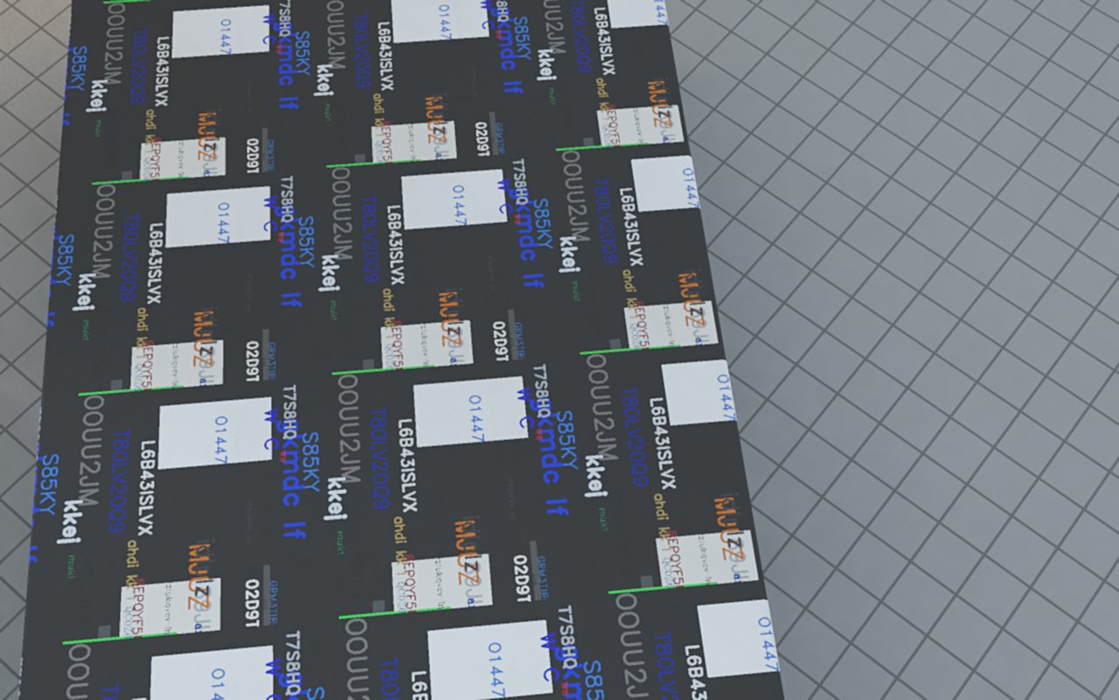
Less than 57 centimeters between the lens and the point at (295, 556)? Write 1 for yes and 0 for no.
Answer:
1
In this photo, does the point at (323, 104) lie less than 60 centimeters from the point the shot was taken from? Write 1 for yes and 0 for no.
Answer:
1
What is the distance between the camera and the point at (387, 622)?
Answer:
28.4 centimeters
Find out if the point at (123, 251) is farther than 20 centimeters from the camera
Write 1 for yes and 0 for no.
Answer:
1
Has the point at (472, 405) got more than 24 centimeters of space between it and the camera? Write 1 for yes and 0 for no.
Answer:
1
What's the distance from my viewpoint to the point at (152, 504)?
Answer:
29.5 centimeters
